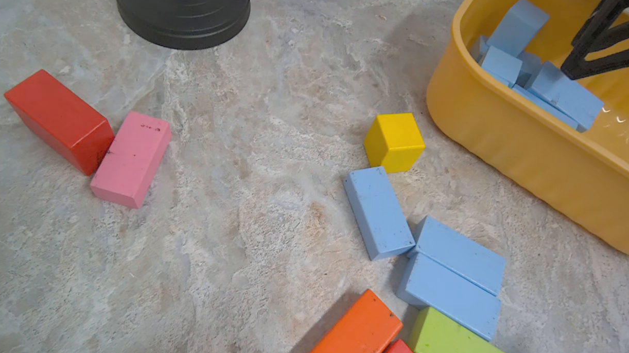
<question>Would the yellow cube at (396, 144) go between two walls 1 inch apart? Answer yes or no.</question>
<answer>no</answer>
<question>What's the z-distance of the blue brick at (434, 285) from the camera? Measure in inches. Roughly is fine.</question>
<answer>8 inches</answer>
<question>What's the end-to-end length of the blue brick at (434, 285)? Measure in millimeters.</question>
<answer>62 millimeters</answer>
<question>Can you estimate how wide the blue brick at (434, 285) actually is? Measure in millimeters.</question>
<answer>25 millimeters</answer>
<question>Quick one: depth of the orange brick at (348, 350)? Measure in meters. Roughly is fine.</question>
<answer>0.19 meters</answer>
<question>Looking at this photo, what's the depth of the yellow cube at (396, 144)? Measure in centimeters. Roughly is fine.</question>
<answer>23 centimeters</answer>
